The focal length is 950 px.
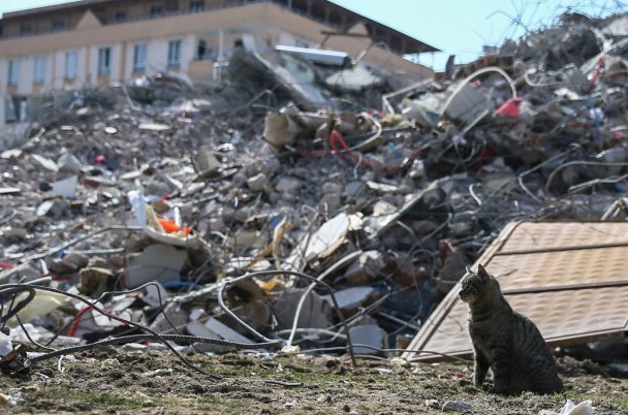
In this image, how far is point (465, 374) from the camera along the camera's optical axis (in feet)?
22.5

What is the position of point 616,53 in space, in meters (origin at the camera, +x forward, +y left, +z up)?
(15.08, -4.81, 2.46)

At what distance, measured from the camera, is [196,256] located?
33.2ft

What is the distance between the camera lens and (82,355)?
6092 millimetres

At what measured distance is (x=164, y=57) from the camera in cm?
4212

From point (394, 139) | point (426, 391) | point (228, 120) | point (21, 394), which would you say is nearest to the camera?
point (21, 394)

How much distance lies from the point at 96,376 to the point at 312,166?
762cm

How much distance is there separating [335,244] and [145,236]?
2.07 meters

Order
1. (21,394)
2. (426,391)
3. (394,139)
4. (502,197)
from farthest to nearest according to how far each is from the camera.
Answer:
(394,139) → (502,197) → (426,391) → (21,394)

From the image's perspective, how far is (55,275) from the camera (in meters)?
10.5

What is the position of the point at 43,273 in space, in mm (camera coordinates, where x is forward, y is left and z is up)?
(10458, 2994, -727)

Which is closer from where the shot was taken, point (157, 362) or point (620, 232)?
point (157, 362)

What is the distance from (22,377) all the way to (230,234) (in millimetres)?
6254

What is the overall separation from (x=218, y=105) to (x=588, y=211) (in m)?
9.39

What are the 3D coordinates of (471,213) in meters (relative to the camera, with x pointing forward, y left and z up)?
(10.25, -1.70, -0.06)

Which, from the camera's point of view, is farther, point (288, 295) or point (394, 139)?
point (394, 139)

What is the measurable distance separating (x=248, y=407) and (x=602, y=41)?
12901mm

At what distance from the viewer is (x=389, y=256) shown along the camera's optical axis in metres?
9.74

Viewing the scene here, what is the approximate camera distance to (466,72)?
601 inches

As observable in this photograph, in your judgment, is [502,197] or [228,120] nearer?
[502,197]

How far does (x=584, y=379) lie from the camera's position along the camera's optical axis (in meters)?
6.87

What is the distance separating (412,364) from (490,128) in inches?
207

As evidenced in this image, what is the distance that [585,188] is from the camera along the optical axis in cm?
1088
